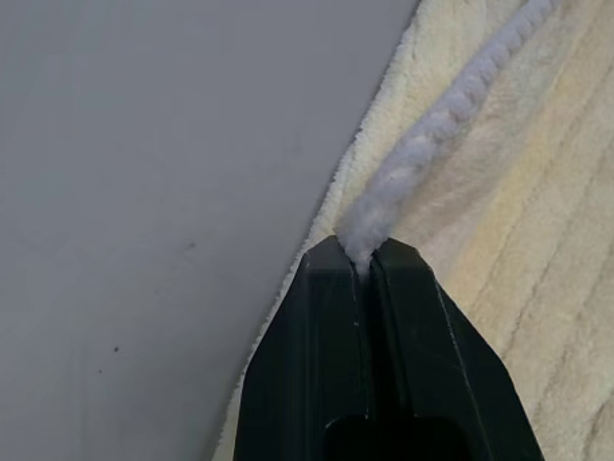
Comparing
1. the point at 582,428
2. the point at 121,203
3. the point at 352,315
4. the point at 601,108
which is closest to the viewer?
the point at 352,315

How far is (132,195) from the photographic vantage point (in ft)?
0.697

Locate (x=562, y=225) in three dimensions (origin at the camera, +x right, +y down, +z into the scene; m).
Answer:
(0.058, -0.001, 0.119)

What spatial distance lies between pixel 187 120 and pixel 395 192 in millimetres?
147

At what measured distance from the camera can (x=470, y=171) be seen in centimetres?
11.5

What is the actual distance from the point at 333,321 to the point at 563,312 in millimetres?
67

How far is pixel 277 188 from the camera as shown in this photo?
190 mm

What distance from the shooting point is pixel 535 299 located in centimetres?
11.2

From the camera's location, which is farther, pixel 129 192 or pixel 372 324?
pixel 129 192

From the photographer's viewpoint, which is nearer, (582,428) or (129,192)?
(582,428)

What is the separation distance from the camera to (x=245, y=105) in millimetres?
218

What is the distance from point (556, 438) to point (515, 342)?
0.062ft

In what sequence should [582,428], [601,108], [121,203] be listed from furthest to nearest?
[121,203]
[601,108]
[582,428]

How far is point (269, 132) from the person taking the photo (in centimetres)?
20.6

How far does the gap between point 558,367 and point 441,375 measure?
0.056 metres

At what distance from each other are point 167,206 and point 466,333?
15.5 cm

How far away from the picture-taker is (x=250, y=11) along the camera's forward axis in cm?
24.8

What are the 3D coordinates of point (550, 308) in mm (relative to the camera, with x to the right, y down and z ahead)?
(51, 16, 112)

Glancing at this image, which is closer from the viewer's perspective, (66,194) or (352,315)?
(352,315)

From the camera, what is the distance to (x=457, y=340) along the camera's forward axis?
0.068 m

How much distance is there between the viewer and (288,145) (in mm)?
199

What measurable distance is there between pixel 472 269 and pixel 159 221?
0.415 ft

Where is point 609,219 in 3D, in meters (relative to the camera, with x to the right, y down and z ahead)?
(0.069, -0.002, 0.120)
